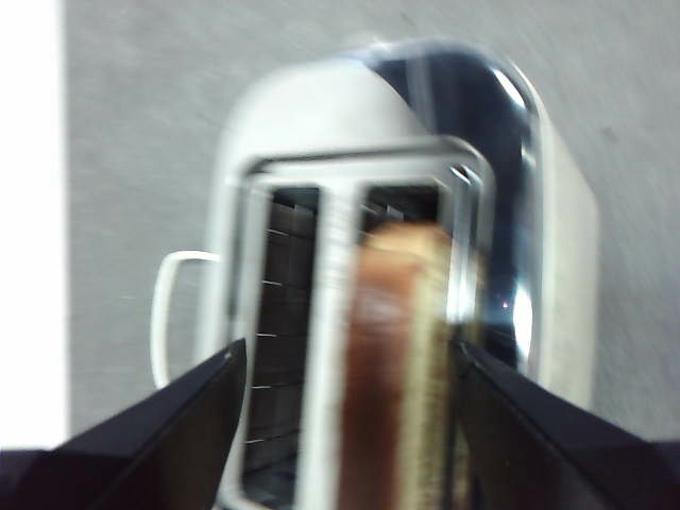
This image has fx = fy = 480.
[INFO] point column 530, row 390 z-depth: 3.9in
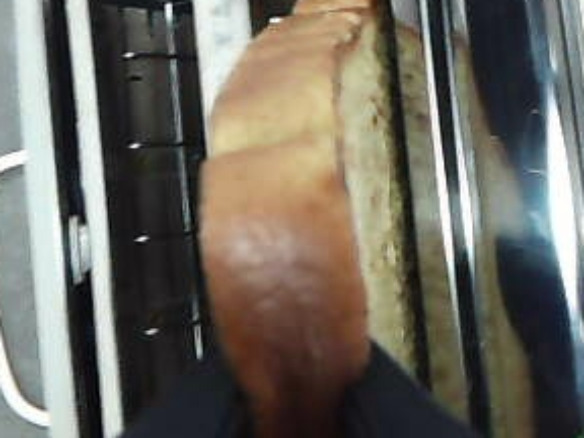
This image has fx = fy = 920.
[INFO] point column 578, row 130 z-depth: 6.6in
